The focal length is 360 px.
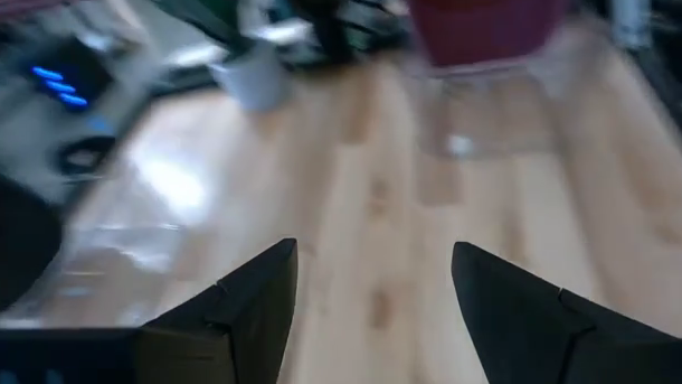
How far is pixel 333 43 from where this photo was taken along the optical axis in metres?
0.55

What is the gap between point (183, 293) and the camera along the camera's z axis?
0.36 metres

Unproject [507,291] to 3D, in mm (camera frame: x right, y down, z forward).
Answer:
(35, 21, 74)

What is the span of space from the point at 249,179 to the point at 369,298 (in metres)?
0.23

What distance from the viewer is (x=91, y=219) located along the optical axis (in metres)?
0.50

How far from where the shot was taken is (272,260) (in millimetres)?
91

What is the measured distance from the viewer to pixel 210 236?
40.5 cm

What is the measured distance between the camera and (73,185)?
0.55 m

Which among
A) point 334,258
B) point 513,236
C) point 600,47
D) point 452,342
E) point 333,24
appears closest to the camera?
point 452,342

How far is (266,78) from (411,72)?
0.21 meters

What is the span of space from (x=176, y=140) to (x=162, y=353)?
0.58m

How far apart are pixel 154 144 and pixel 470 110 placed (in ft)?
1.55

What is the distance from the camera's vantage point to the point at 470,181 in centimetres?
34.3

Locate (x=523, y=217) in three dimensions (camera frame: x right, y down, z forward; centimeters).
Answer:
(15.5, 2.2, 30.1)

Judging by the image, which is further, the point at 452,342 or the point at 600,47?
the point at 600,47

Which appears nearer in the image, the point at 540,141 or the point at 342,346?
the point at 342,346

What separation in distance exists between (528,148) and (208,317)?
1.166 ft

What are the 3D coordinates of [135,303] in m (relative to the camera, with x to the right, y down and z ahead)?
(-0.211, 0.115, 0.373)

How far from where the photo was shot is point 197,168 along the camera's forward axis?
499 mm

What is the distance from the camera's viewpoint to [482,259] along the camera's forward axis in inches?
3.50

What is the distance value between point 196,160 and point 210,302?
0.48 meters

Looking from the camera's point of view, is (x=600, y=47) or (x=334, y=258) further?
(x=600, y=47)

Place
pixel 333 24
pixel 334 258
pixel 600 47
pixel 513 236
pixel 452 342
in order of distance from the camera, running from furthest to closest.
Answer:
pixel 333 24, pixel 600 47, pixel 334 258, pixel 513 236, pixel 452 342
